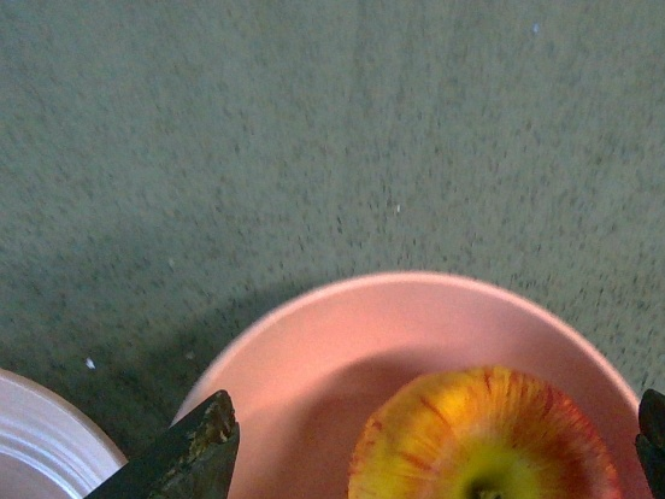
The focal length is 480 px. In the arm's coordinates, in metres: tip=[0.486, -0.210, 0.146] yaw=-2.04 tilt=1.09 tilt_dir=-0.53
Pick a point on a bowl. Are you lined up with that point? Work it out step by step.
Bowl: pixel (302, 375)
Where the gripper would land if lowered vertically: (412, 421)
Error right in the image ≈ -0.028 m
Error up in the image ≈ 0.022 m
Image right, in the arm's axes = (cos(yaw), sin(yaw)) = (cos(-2.04), sin(-2.04)) = (-0.452, -0.892)
Image up, in the arm's axes = (-sin(yaw), cos(yaw)) = (0.892, -0.452)
Move = error right · image right + error up · image up = -0.028 · (-0.452, -0.892) + 0.022 · (0.892, -0.452) = (0.032, 0.015) m
Goal = tip + move = (0.486, -0.210) + (0.032, 0.015) = (0.518, -0.195) m
Length of the move = √(0.032² + 0.015²) = 0.035 m
Lined up (within 0.02 m)? 0.035 ≥ 0.02, so no
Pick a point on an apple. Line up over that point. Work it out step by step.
Apple: pixel (484, 476)
Where the gripper would land if lowered vertically: (412, 421)
Error right in the image ≈ 0.018 m
Error up in the image ≈ -0.012 m
Image right, in the arm's axes = (cos(yaw), sin(yaw)) = (cos(-2.04), sin(-2.04)) = (-0.452, -0.892)
Image up, in the arm's axes = (-sin(yaw), cos(yaw)) = (0.892, -0.452)
Move = error right · image right + error up · image up = 0.018 · (-0.452, -0.892) + (-0.012) · (0.892, -0.452) = (-0.019, -0.011) m
Goal = tip + move = (0.486, -0.210) + (-0.019, -0.011) = (0.467, -0.221) m
Length of the move = √((-0.019)² + (-0.011)²) = 0.022 m
Already lined up (within 0.02 m)? 0.022 ≥ 0.02, so no
